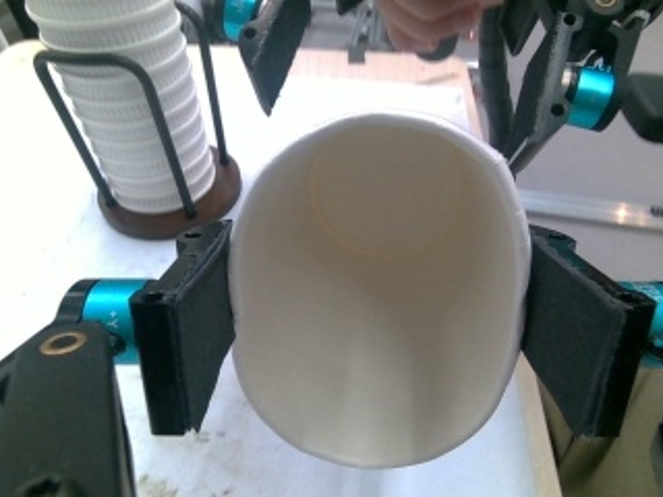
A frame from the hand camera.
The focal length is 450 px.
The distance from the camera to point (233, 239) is 8.6 cm.
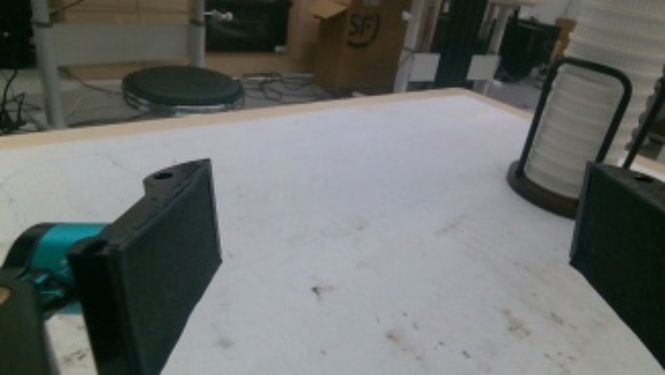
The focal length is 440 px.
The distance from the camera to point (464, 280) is 28.2 cm.
